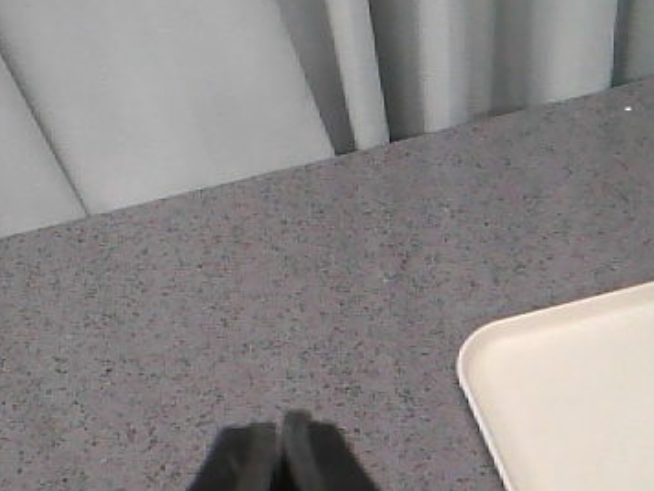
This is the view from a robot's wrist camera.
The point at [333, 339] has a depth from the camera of 0.540 meters.
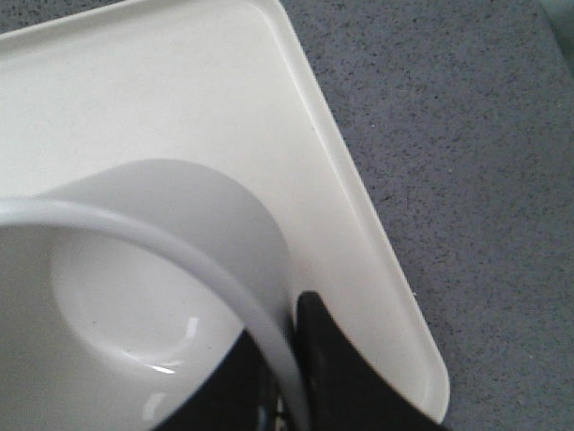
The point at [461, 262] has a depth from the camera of 0.316 meters.
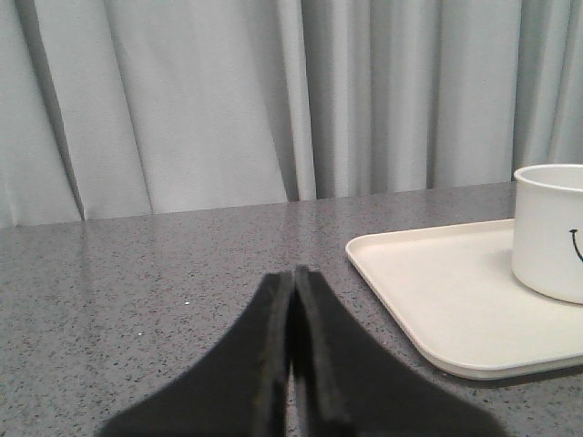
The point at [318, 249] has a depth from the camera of 0.460 meters.
